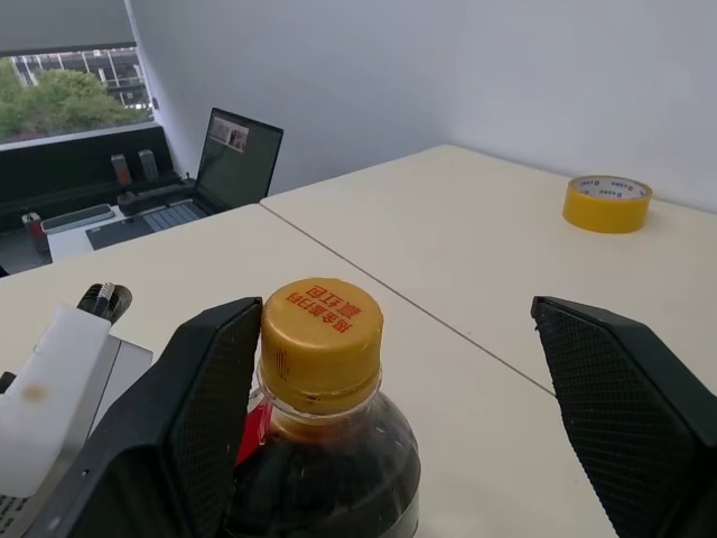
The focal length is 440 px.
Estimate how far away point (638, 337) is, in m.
0.074
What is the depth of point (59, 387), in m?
0.092
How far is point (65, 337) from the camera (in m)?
0.101
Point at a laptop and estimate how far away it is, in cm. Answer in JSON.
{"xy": [230, 156], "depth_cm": 91.4}
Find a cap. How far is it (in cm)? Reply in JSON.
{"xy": [322, 328], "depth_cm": 9.6}
